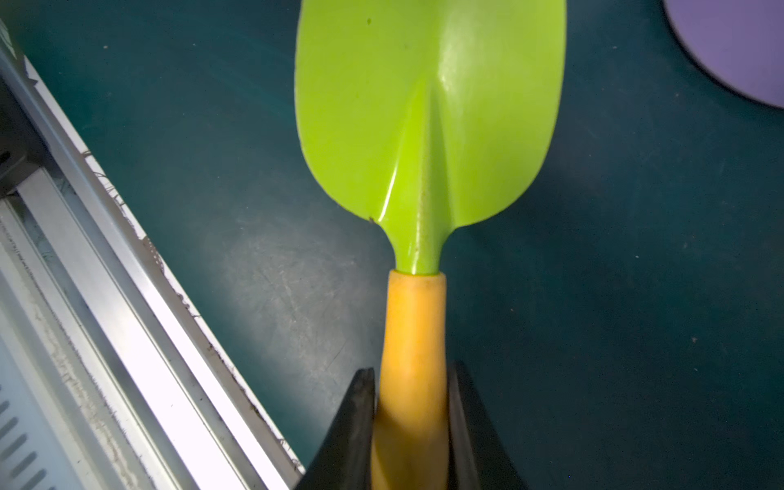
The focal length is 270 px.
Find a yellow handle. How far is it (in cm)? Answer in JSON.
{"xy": [409, 453], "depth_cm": 7.0}
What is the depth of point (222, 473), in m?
0.15
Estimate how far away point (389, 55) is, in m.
0.08
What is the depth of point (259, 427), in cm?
15.5
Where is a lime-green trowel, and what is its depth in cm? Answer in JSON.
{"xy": [428, 82], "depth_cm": 8.4}
